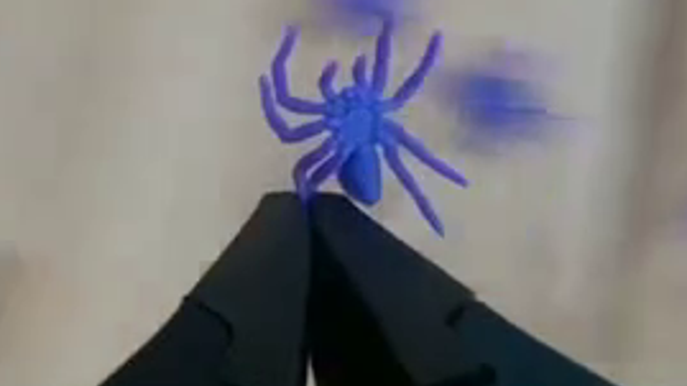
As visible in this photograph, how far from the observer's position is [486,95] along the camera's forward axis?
229mm

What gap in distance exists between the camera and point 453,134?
0.23 m

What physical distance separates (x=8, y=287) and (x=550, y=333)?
0.508 ft

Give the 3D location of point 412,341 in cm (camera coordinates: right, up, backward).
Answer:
(0.5, -1.2, -7.0)

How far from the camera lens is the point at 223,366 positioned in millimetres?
64

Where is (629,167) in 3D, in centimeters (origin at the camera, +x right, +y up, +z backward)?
(7.1, 0.7, -21.9)

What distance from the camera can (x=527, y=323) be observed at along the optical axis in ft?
0.71

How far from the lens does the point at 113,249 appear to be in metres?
0.24

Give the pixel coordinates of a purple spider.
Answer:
(356,129)

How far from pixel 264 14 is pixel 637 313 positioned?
128mm

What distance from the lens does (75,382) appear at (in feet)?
0.78

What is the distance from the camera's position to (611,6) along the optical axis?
227 mm

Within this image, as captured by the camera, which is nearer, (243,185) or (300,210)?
(300,210)

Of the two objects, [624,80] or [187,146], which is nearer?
[624,80]

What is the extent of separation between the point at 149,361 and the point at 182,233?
0.18 meters

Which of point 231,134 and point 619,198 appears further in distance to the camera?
point 231,134

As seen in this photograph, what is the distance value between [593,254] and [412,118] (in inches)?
2.24

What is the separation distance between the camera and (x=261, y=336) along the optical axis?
2.71 inches
